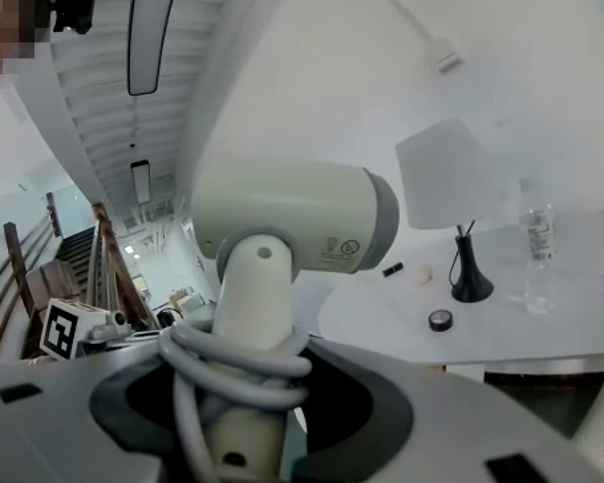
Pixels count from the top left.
lens-to-pixel [357, 244] distance (cm)	12.5
pixel [278, 181] depth estimate (cm)	11.3
lens-to-pixel [80, 254] distance (cm)	239.7
camera depth of pixel [151, 104] (cm)	130.9
farther one between pixel [348, 151] and pixel [368, 297]	pixel [348, 151]
